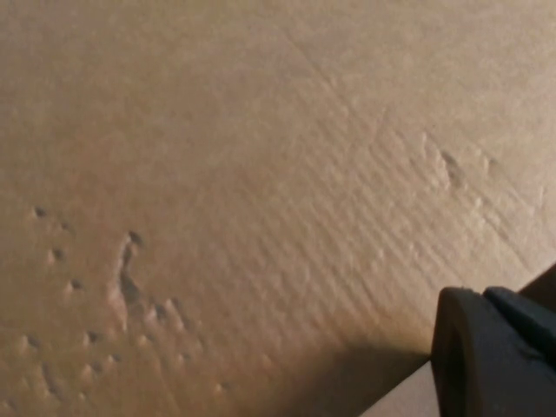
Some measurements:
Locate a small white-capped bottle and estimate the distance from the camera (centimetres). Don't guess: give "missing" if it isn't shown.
missing

